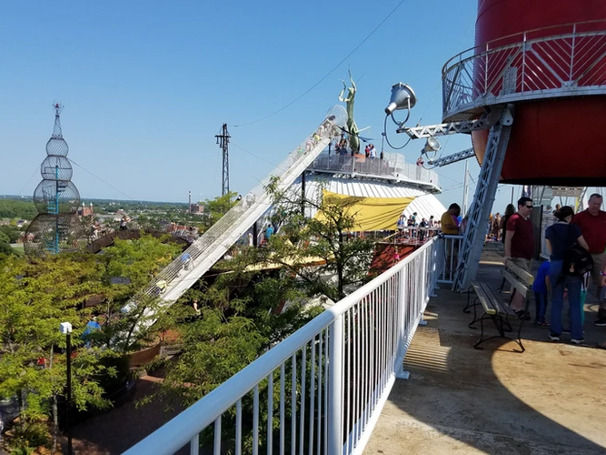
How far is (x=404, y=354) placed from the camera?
5.05 m

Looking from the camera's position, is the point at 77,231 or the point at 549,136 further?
the point at 77,231

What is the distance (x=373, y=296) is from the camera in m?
3.37

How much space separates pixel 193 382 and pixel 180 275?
301 inches

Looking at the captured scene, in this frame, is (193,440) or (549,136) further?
(549,136)

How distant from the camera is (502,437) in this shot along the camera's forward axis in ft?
11.9

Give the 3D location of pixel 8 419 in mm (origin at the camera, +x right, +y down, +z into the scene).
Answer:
(-8703, 5654, 12060)

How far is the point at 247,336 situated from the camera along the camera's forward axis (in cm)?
866

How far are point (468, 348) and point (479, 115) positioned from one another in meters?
6.94

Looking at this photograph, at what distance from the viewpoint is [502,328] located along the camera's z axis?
21.4 ft

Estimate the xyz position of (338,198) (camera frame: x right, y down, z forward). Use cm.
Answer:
(93, -75, 1092)

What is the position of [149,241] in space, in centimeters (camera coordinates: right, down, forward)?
(-692, 64, 1851)

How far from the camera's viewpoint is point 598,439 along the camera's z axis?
362cm

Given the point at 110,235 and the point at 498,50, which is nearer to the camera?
the point at 498,50

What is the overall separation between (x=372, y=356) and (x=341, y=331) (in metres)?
1.12

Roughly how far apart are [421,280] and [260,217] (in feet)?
46.2

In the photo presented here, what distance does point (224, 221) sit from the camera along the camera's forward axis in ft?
59.9

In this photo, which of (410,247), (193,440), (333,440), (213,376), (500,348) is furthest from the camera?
(410,247)

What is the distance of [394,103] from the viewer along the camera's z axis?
1212 cm

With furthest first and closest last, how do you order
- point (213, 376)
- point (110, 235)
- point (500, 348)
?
point (110, 235) > point (213, 376) > point (500, 348)

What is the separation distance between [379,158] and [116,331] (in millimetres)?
28995

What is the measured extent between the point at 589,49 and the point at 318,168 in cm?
2668

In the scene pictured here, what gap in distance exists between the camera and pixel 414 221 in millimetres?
31231
